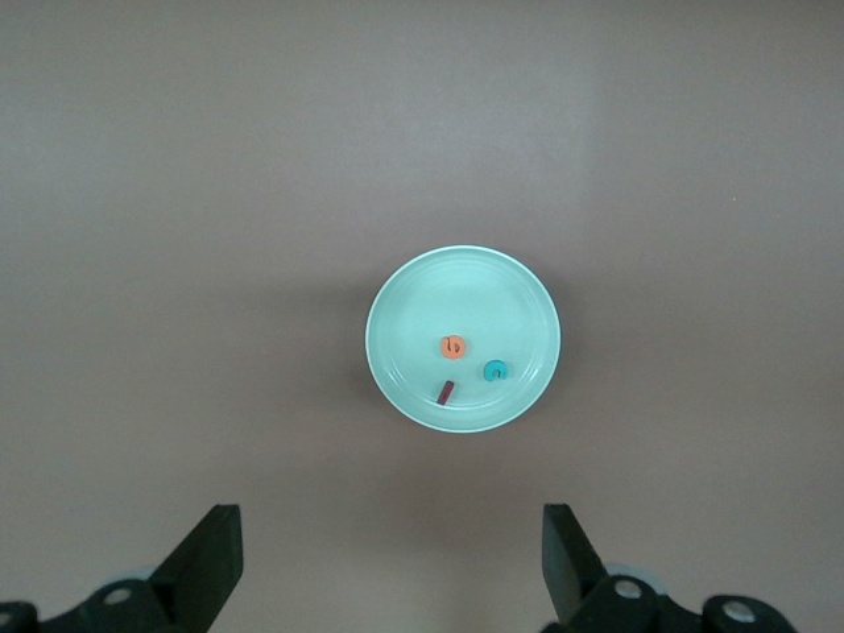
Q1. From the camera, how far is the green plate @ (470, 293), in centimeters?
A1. 52.8 cm.

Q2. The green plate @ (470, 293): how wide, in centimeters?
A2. 19.5 cm.

